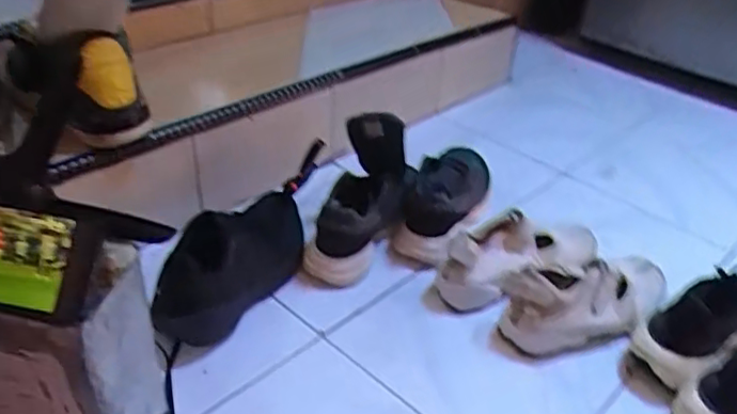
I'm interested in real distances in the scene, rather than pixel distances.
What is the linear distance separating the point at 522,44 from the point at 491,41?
17.4 centimetres

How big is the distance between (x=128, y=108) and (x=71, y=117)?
0.280 ft

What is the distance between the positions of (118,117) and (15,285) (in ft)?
1.038

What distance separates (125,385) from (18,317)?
0.367ft

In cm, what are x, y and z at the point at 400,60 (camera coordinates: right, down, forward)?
(6.0, -27.8, 123.2)

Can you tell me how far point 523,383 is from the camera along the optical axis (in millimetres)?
783

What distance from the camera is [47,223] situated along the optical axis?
0.486 metres

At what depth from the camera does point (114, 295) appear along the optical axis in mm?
521

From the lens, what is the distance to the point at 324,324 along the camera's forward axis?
835mm

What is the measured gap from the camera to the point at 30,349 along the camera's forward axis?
1.699 ft

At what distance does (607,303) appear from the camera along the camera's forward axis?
33.04 inches

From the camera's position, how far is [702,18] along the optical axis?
5.203 feet

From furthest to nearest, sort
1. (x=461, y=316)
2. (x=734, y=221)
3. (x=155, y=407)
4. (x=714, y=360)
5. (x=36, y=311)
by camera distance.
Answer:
(x=734, y=221), (x=461, y=316), (x=714, y=360), (x=155, y=407), (x=36, y=311)

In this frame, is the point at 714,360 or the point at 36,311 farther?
the point at 714,360

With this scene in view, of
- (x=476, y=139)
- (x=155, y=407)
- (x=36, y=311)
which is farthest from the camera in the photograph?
(x=476, y=139)

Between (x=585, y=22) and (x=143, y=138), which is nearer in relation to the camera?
(x=143, y=138)

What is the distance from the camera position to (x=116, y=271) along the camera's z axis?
1.768 ft

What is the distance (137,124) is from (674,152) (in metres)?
1.069

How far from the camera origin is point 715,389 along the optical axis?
0.726 metres

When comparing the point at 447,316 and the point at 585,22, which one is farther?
the point at 585,22

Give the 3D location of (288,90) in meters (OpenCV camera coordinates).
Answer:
(-0.121, -0.178, 0.992)

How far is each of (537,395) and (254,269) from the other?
0.378m

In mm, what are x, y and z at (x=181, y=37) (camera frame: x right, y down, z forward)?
(-313, -282, 1086)
